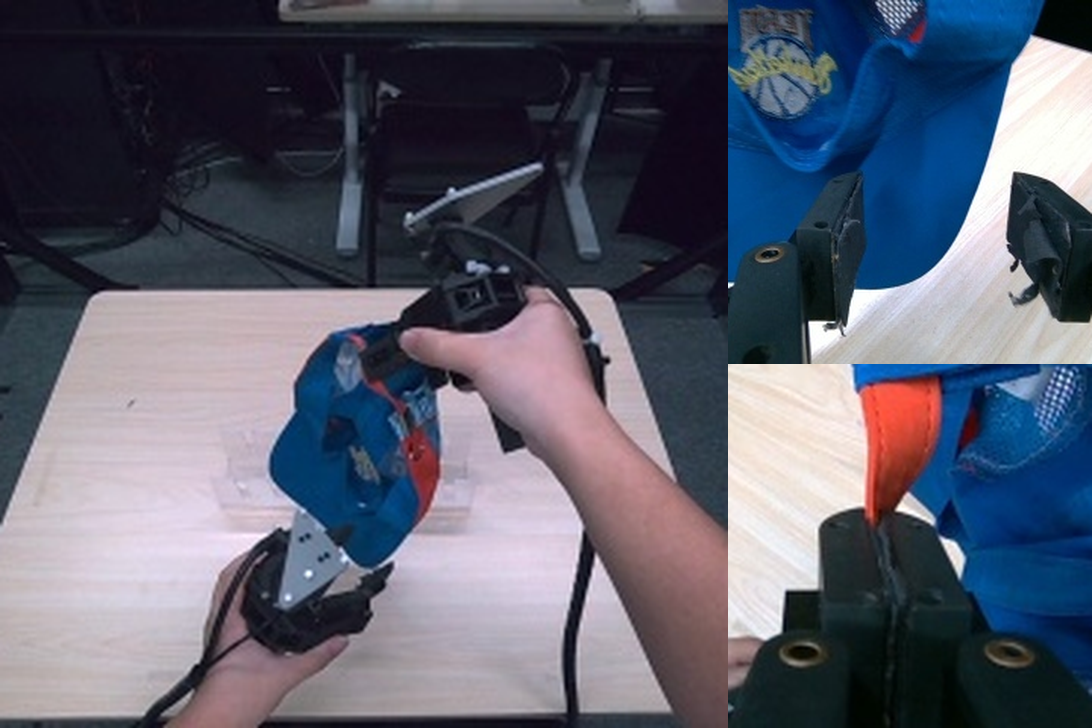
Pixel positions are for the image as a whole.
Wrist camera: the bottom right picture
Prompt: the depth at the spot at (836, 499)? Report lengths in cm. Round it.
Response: 47 cm.

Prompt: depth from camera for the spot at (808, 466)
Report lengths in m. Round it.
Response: Approximately 0.48 m.

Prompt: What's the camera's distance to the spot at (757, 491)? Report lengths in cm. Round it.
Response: Estimated at 50 cm.

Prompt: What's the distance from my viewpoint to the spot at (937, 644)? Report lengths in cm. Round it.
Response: I'd say 8 cm.

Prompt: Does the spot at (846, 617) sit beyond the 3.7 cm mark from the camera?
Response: yes

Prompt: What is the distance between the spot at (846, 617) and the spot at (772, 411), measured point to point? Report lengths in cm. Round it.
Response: Roughly 45 cm in a straight line.

